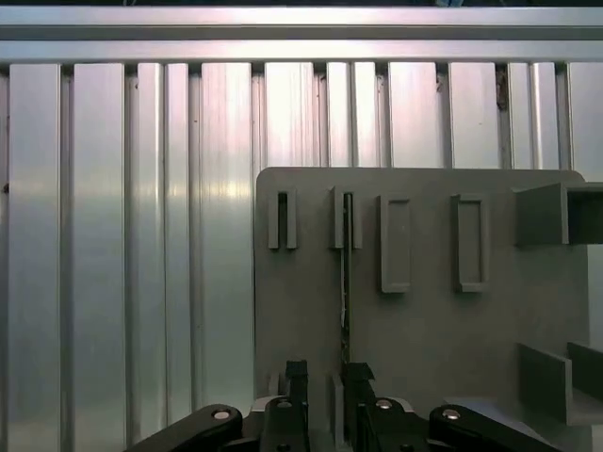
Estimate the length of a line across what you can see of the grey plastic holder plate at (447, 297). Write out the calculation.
True size ~ 20.6 cm
Edges: (255, 307), (587, 310)
Apparent size = sqrt((587 - 255)**2 + (310 - 307)**2) = 332 px
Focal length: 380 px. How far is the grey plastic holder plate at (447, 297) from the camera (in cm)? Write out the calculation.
Distance from the camera = focal length * true size / apparent size = 380 * 20.6 / 332 = 23.6 cm
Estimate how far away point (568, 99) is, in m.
0.243
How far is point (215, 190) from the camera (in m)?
0.233
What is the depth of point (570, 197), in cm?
21.3
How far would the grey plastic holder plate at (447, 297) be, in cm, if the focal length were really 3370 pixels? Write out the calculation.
Distance from the camera = focal length * true size / apparent size = 3370 * 20.6 / 332 = 209.1 cm
